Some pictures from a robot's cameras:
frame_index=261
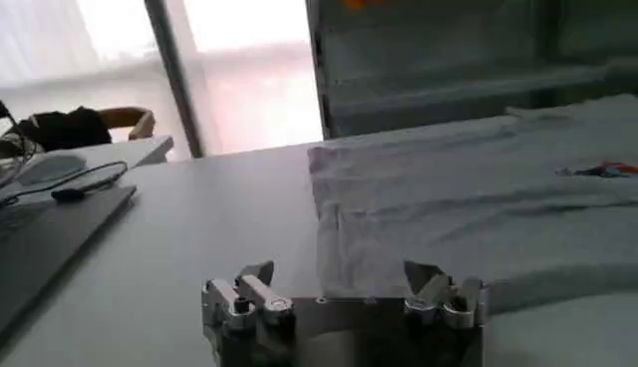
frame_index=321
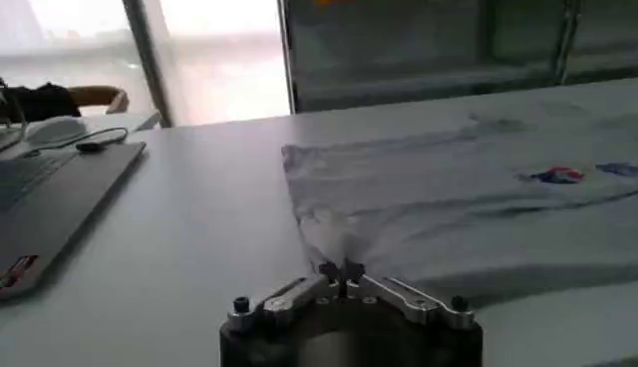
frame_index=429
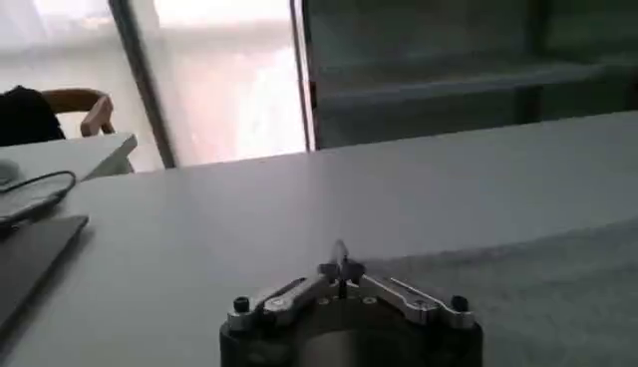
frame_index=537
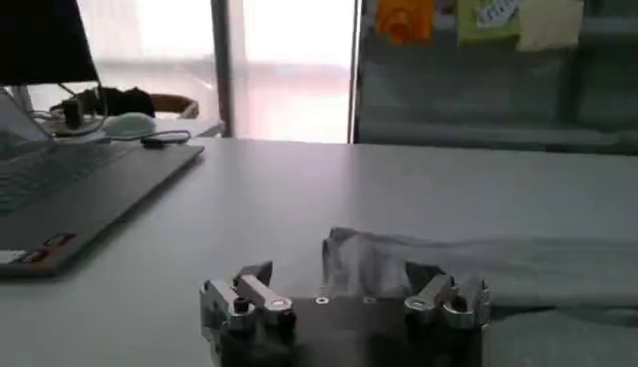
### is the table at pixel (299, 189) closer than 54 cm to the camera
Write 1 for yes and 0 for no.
1

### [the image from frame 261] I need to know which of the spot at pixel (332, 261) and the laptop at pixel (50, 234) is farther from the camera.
the laptop at pixel (50, 234)

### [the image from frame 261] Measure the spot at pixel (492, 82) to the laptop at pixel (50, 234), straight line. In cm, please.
118.5 cm

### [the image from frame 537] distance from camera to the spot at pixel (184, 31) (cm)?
172.1 cm

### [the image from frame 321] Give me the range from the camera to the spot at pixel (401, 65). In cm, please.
146.6 cm

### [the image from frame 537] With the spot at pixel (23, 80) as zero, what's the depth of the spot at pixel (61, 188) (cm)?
-35.2 cm

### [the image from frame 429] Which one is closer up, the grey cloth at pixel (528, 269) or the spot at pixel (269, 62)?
the grey cloth at pixel (528, 269)

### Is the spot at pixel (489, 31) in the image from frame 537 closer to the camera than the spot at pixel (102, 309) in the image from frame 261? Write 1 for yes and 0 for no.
0

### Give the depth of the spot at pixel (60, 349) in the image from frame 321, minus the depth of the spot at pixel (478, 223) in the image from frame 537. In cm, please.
-13.3 cm

